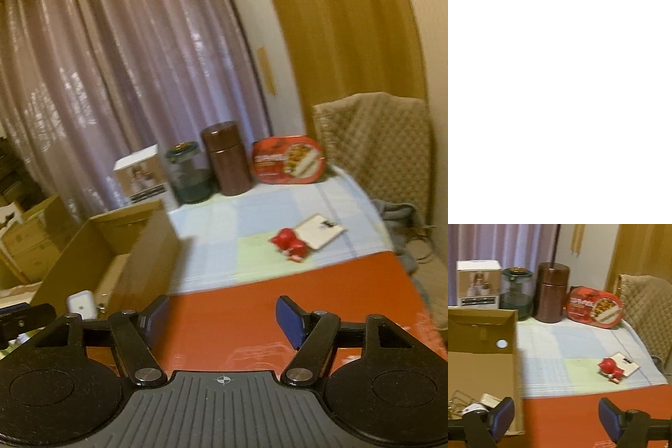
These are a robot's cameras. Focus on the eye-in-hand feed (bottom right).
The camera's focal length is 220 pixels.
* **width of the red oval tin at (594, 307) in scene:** 0.130 m
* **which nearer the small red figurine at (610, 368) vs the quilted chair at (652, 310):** The small red figurine
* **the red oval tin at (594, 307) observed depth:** 0.756 m
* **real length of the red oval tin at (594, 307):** 0.211 m
